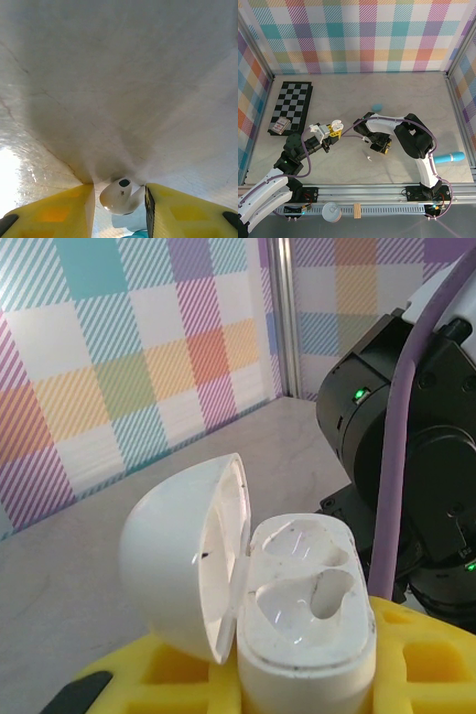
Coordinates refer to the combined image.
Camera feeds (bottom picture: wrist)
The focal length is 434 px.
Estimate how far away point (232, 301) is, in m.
0.814
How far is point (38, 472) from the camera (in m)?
0.588
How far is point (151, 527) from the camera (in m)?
0.061
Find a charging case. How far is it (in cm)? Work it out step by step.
Location: (304, 608)
Opposite edges: (150, 491), (369, 684)
Span in the image = √((369 − 150)² + (684 − 491)²) = 292 px
Physical span ≈ 4.3 cm
Depth = focal length × physical span / span in the image = 434 × 4.3 / 292 = 6.4 cm
